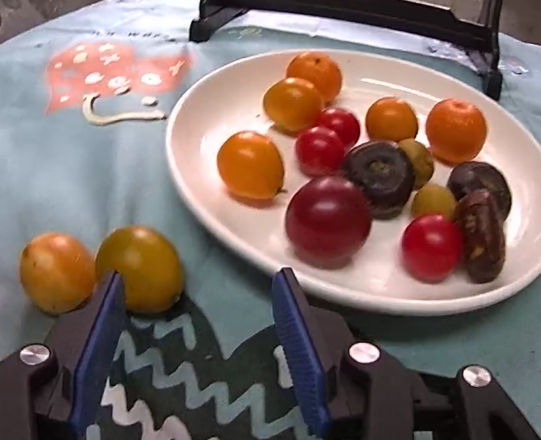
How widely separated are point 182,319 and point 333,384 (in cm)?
10.8

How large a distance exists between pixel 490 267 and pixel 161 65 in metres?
0.328

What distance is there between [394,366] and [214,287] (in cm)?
11.6

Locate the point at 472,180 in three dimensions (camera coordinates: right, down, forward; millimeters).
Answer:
(118, -20, 206)

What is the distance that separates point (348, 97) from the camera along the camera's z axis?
1.015 feet

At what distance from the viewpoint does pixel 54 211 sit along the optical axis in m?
0.209

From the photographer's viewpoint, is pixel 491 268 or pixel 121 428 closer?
pixel 121 428

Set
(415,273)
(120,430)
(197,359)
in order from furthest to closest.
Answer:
1. (415,273)
2. (197,359)
3. (120,430)

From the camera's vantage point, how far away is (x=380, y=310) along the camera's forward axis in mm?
142

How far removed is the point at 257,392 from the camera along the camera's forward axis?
149 millimetres

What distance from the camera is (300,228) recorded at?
174 mm

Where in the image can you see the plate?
(201, 171)

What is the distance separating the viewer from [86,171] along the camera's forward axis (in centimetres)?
23.6

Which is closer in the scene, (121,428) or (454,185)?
(121,428)

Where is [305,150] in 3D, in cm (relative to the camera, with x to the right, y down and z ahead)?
(2.1, -4.0, 22.5)

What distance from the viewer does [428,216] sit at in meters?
0.178

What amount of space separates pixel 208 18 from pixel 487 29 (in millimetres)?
334

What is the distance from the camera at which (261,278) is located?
18.7 centimetres
